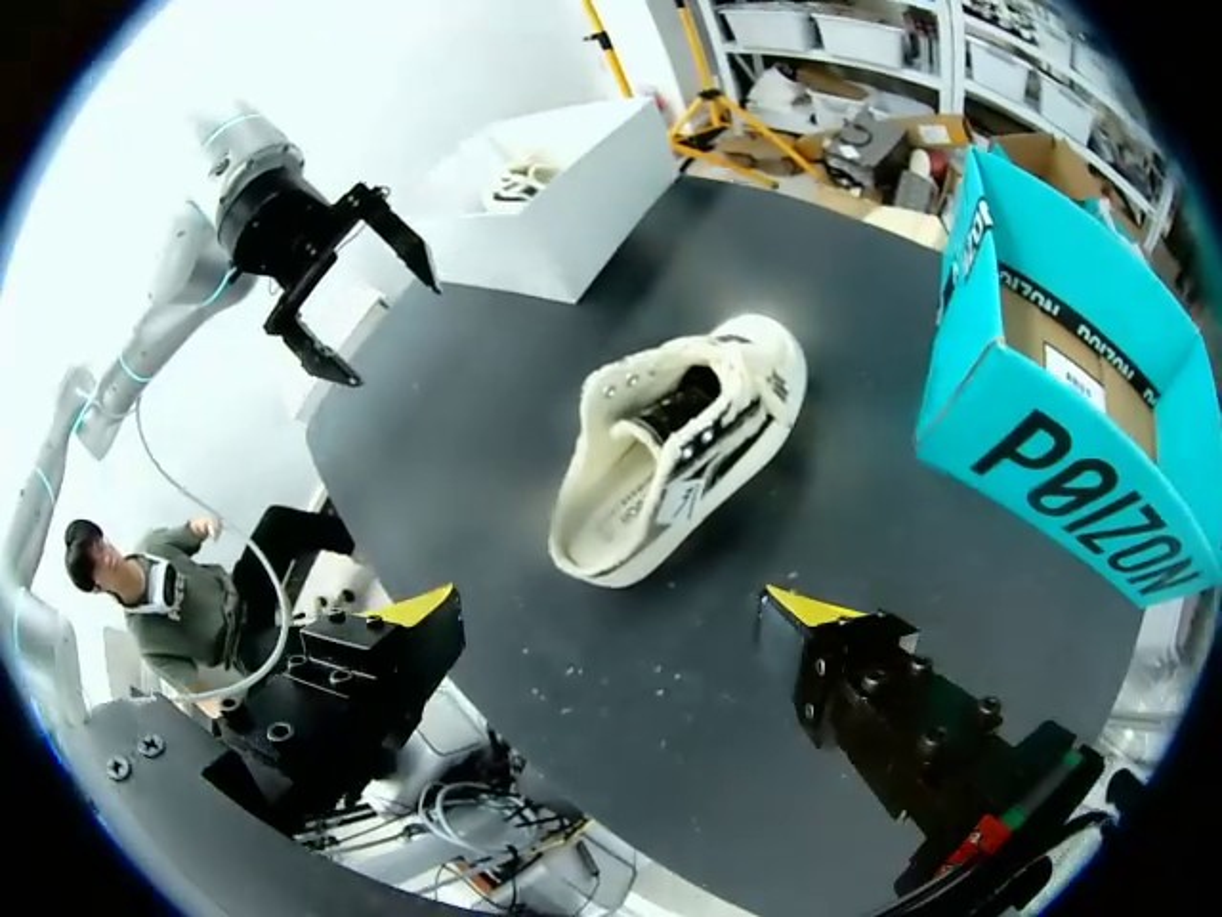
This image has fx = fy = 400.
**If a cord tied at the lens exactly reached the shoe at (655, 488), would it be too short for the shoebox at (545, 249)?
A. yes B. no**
A.

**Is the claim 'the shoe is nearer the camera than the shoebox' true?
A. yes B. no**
A.

